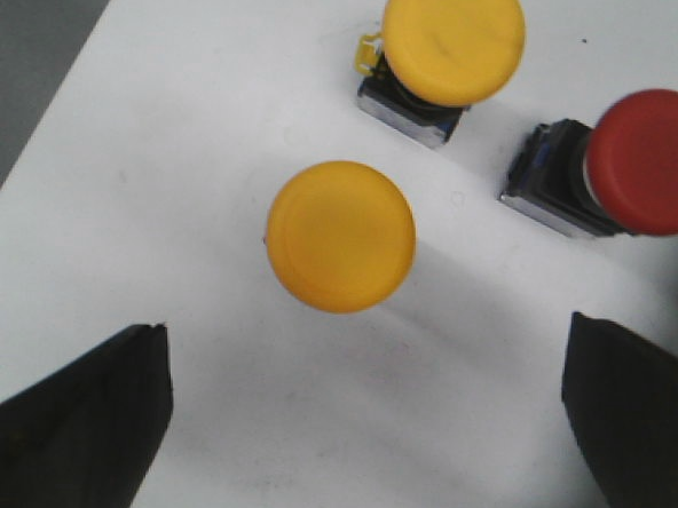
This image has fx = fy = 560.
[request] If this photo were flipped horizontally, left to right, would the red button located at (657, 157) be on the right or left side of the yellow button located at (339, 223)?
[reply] Left.
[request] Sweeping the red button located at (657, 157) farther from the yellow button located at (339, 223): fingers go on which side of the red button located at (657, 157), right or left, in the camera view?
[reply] Left.
